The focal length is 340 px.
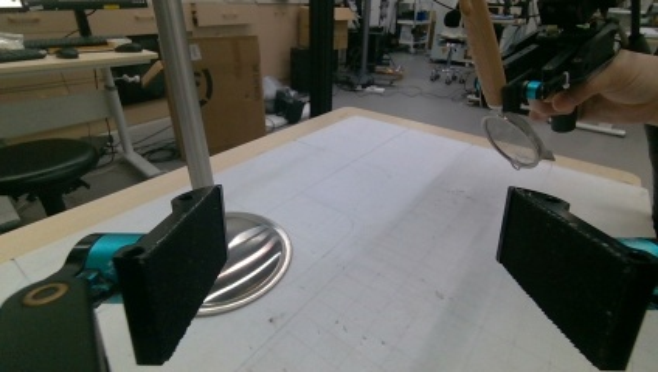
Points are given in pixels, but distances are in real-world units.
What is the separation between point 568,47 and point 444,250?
22.5 centimetres

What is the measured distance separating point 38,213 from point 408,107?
2.639m

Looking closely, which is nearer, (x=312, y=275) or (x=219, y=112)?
(x=312, y=275)

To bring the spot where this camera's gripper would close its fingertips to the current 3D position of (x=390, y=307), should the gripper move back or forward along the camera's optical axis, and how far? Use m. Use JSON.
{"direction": "forward", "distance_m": 0.173}

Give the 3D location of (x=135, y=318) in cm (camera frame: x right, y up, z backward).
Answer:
(-3.7, -2.5, -6.4)

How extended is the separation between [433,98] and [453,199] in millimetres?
3099

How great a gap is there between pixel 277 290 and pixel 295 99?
7.507 feet

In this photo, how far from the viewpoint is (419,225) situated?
39.0 cm

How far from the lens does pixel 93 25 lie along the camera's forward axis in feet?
6.603

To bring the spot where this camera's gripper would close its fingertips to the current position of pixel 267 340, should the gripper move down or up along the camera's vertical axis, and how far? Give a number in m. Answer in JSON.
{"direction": "down", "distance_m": 0.111}

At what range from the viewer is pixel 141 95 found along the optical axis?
7.881ft

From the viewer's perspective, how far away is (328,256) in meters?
0.341

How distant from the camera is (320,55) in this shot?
56.14 inches

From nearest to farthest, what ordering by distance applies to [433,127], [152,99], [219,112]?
[433,127] < [219,112] < [152,99]

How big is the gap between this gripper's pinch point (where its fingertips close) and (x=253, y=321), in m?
0.200

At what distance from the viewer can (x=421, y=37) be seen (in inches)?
193.50

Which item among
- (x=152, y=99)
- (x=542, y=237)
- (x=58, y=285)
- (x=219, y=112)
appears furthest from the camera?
(x=152, y=99)

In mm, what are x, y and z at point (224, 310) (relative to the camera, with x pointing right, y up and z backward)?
(-87, -103, -277)

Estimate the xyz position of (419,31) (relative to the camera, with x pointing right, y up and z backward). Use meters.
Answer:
(1.316, 2.241, -4.876)

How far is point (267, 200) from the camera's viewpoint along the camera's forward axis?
42.8 cm

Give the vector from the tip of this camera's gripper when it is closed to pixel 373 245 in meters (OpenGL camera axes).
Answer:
(0.037, -0.056, -0.243)

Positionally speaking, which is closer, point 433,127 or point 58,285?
point 58,285

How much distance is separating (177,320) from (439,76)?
173.56 inches

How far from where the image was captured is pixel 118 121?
1748mm

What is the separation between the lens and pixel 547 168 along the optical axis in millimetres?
533

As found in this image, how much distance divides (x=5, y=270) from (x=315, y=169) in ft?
1.168
